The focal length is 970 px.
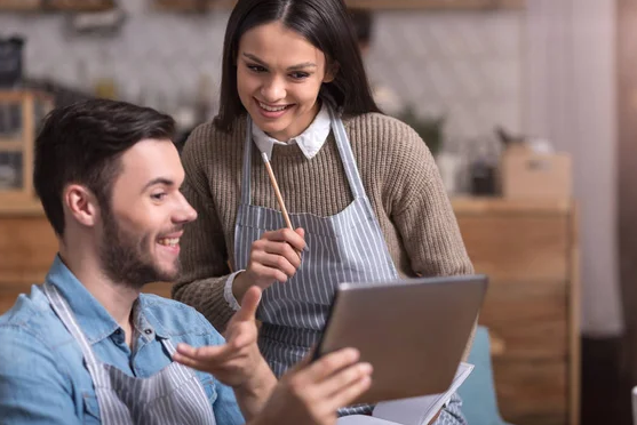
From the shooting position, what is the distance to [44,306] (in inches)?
52.8

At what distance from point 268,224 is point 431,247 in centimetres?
32

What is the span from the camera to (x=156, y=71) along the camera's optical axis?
4.79 m

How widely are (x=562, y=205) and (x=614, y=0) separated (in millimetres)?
1263

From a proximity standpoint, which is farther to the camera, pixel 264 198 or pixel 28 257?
pixel 28 257

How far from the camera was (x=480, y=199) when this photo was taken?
4051 millimetres

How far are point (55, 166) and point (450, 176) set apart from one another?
10.1 ft

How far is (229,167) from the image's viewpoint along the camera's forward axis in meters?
1.91

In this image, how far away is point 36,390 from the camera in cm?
124

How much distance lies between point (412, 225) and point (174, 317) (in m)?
0.51

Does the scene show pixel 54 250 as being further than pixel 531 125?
No

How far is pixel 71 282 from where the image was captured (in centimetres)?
138

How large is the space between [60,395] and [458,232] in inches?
34.0

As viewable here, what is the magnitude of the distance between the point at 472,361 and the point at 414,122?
219cm

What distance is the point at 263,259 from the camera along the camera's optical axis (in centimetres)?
161

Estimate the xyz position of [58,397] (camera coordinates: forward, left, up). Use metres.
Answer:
(1.26, 0.34, -0.24)

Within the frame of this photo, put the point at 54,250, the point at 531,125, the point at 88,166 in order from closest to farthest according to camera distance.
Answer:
the point at 88,166
the point at 54,250
the point at 531,125

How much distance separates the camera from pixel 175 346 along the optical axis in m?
1.50

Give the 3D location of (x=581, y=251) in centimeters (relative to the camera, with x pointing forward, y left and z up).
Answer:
(471, -127, -19)

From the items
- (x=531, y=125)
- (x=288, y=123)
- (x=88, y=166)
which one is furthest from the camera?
(x=531, y=125)

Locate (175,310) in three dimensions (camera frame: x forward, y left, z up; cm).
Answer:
(160, 23, -16)

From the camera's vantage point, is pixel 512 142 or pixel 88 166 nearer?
pixel 88 166

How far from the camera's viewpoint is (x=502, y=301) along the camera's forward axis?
4061 mm
